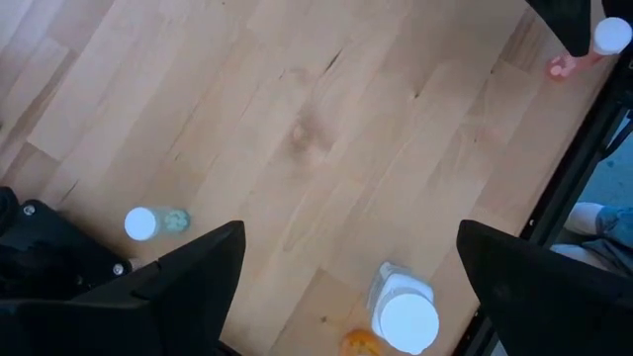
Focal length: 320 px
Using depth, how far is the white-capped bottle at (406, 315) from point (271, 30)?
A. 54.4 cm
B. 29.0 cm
B.
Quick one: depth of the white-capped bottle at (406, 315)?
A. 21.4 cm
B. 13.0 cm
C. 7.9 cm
A.
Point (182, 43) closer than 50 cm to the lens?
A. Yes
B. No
A.
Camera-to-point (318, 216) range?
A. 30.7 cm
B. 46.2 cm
A.
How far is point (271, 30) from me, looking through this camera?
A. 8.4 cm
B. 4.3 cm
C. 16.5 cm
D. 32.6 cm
D.
